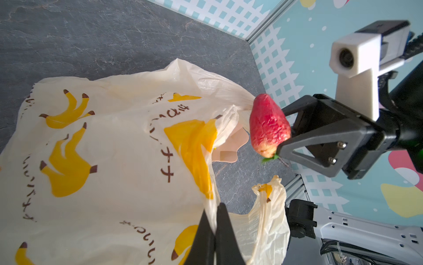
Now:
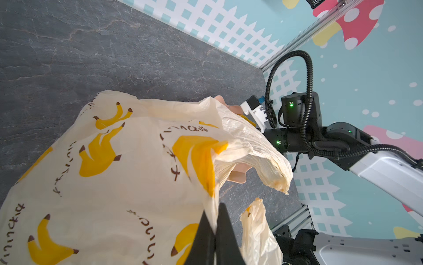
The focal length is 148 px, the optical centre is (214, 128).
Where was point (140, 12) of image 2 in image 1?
out of view
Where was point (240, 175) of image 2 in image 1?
[232, 154]
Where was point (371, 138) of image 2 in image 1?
moved
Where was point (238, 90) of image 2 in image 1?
[223, 66]
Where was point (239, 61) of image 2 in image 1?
[223, 34]
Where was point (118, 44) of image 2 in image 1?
[75, 22]
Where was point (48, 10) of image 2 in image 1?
out of view
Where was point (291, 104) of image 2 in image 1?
moved
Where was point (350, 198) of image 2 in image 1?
hidden
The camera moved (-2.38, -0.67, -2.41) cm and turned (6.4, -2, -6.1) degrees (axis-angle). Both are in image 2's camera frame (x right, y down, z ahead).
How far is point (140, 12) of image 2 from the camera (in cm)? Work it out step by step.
Match in image 1: out of view, so can't triangulate
Depth by eye ≈ 47.1 cm
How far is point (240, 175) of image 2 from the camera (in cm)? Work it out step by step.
Match in image 1: (232, 154)
Lens distortion: small
Corrected for the turn = (232, 154) rotated by (-6.4, 2, 6.1) degrees = (234, 174)
Parallax in x = 234 − 240 = -6 px, too small to triangulate
Depth by eye ≈ 43.5 cm
